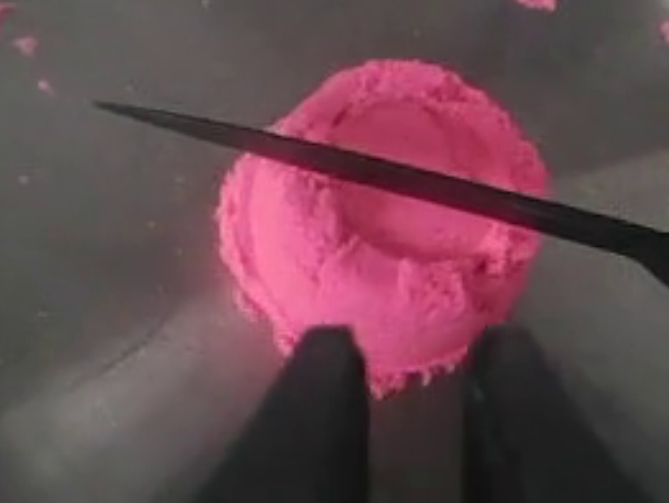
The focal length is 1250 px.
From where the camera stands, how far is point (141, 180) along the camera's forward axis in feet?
0.98

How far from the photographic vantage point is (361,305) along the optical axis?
280mm

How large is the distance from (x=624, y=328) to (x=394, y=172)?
0.252 feet

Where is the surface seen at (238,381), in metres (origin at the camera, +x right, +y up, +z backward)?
(-0.022, -0.029, -0.297)

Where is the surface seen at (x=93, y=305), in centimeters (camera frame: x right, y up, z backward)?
(-5.5, -1.2, -29.3)

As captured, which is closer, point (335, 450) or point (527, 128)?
point (335, 450)

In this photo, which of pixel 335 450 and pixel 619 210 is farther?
pixel 619 210

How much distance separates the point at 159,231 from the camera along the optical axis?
0.982 ft

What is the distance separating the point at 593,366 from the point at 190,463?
3.95 inches

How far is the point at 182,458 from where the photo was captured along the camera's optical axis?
288 millimetres

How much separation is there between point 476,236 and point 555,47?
3.08 inches

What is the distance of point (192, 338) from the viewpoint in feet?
0.98

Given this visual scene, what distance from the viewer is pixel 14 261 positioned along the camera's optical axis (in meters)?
0.29

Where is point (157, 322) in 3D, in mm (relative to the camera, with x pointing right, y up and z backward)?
(-41, -16, -296)

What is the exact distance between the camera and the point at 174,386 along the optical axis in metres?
0.29

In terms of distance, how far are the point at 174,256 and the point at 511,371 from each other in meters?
0.20

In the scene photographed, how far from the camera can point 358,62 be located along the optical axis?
0.32 meters

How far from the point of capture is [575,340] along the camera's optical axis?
0.32 meters

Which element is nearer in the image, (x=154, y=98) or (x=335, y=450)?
(x=335, y=450)

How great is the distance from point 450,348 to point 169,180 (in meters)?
0.08
